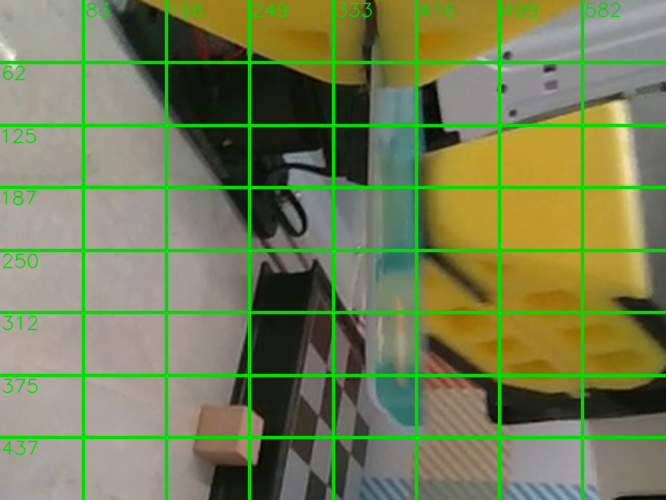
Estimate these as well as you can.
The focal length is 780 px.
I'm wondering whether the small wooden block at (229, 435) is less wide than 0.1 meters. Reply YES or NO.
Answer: YES
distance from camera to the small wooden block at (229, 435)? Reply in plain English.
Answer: Somewhere near 0.478 meters.
